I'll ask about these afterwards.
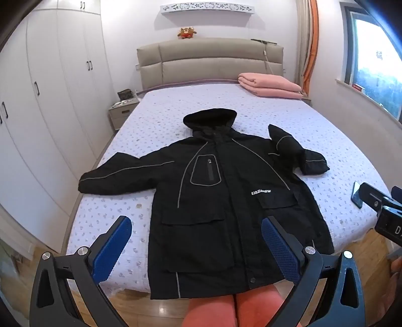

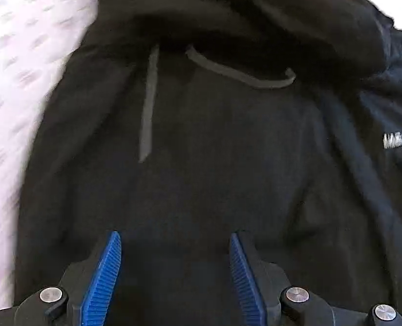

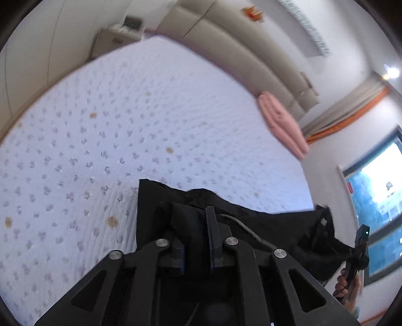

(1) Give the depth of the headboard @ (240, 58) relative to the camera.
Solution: 111 centimetres, roughly.
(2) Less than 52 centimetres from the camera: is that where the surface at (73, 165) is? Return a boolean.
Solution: True
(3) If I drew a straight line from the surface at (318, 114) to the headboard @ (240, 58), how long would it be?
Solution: My estimate is 148 centimetres.
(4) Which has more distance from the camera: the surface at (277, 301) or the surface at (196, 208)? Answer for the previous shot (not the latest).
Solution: Farther: the surface at (196, 208)
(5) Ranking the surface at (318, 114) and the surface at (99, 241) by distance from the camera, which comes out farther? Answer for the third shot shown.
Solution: Looks like the surface at (318, 114).
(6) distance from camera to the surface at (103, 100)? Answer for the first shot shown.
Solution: 158 centimetres.
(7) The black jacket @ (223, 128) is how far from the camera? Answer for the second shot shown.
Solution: 22 centimetres or so.
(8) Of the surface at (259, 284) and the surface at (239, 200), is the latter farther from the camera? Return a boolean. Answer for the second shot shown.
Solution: True
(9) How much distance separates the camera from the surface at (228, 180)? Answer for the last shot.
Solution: 46 centimetres from the camera.
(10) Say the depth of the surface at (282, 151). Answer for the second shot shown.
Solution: About 22 centimetres from the camera.
